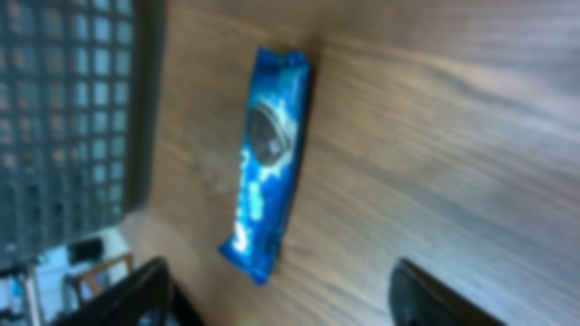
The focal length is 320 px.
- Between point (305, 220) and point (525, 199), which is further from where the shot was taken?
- Point (305, 220) is farther.
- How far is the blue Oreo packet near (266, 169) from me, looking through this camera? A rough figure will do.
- It's about 0.25 m away.
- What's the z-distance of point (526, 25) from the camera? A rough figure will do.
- Around 0.15 m.
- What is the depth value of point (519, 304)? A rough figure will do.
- Its depth is about 0.17 m.
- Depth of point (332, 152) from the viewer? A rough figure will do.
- That's 0.24 m.
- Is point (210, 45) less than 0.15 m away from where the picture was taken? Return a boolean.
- False
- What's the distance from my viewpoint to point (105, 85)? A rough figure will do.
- 0.35 m from the camera.
